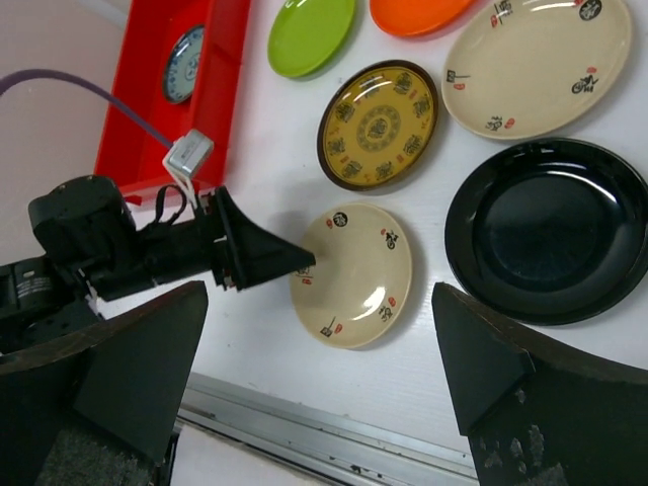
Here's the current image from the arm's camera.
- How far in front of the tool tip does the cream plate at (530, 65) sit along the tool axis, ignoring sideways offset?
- Roughly 27.0 centimeters ahead of the tips.
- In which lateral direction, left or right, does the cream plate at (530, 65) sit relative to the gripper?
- I'd say right.
